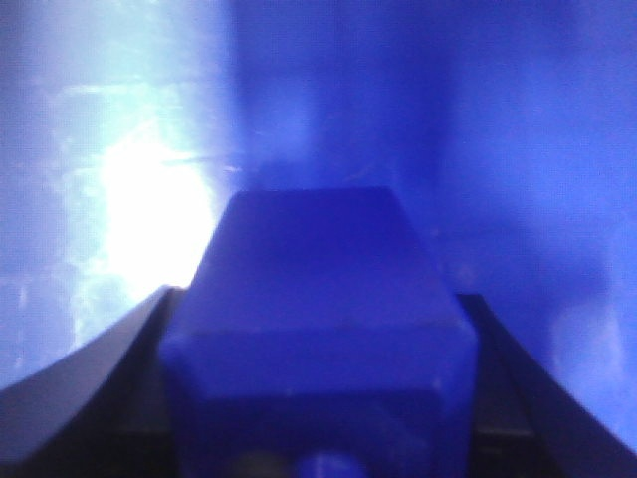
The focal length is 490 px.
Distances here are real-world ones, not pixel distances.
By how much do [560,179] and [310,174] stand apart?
0.082 m

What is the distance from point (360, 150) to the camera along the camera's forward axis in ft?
0.525

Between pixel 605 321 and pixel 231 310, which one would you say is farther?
pixel 605 321

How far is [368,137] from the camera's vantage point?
0.160 meters

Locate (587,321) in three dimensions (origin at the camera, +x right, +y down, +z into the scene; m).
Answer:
(0.090, 0.033, 0.160)

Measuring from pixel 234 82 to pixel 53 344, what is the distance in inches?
3.93

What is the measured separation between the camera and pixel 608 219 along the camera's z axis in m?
0.162

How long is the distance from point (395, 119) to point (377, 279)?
94mm

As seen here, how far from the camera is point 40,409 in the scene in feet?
0.220

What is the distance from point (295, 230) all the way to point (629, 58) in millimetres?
139

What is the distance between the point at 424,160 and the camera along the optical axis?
16.1cm

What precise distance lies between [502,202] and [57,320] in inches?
5.76

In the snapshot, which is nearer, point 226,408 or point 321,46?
point 226,408

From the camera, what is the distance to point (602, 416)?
0.525 feet

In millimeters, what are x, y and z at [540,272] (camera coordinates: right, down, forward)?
(76, 18, 161)

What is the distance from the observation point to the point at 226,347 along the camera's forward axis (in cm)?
6.6

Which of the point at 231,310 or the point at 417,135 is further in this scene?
the point at 417,135

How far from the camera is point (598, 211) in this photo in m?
0.162

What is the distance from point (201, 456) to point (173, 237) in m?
0.096

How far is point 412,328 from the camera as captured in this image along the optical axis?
0.217 ft

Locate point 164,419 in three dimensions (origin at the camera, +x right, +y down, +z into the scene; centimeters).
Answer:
(-2.1, 3.0, 7.4)
